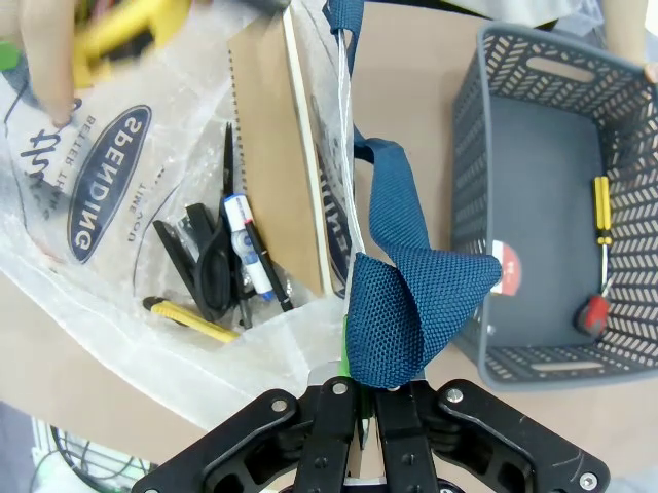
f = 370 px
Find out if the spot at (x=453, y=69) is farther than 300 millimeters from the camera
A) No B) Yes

B

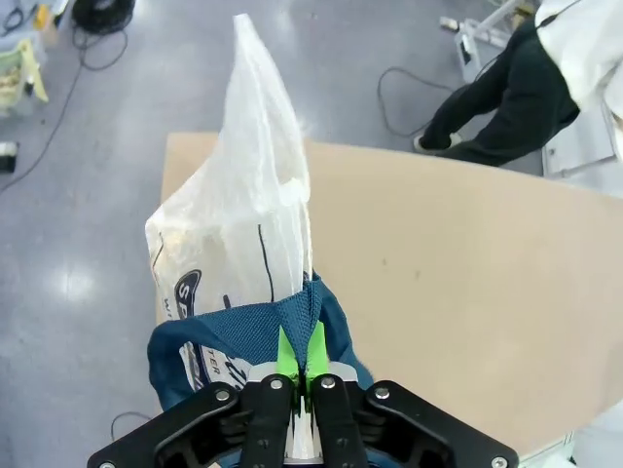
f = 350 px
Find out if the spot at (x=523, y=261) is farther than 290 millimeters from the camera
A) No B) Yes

B

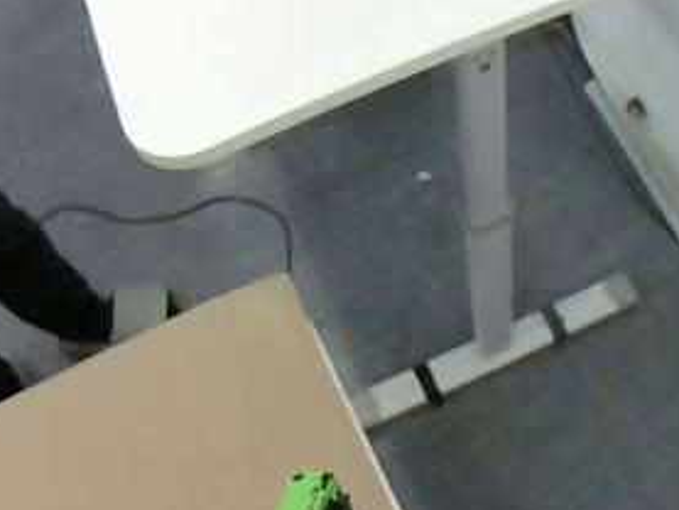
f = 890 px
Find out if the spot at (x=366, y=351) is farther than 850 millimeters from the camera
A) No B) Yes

B

